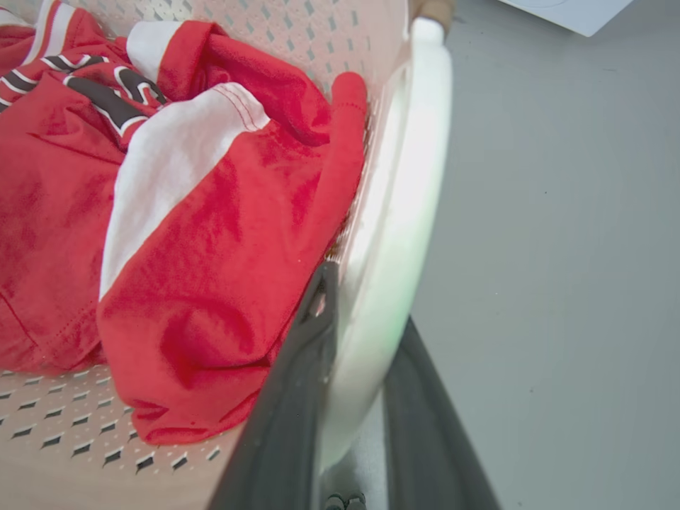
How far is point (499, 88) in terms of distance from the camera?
0.45 m

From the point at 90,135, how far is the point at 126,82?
0.05 m

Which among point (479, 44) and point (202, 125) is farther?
point (479, 44)

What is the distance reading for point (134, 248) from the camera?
0.516 feet

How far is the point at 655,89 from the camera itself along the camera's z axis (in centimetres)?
45.4

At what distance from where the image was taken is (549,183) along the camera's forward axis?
43.3 centimetres

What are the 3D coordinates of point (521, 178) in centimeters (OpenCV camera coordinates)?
(22.9, -9.7, 43.4)

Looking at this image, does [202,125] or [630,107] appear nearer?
[202,125]

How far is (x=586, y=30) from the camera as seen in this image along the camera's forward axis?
1.422 ft

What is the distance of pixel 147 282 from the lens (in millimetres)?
153

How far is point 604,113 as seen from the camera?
44.9cm

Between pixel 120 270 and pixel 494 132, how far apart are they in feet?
1.45

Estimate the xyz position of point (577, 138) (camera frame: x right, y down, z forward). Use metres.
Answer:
(0.311, -0.153, 0.444)

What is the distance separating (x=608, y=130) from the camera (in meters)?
0.45

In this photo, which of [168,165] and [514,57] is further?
[514,57]

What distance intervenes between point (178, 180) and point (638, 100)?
1.927ft

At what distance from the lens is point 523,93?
0.45 metres

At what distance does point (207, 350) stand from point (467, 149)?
39.8 centimetres

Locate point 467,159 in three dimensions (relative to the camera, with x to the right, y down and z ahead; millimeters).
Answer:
(160, -121, 435)

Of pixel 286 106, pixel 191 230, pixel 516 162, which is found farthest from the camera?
pixel 516 162

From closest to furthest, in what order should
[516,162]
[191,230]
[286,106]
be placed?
[191,230] → [286,106] → [516,162]

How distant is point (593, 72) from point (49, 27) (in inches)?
23.31

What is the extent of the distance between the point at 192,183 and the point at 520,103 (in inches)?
17.39
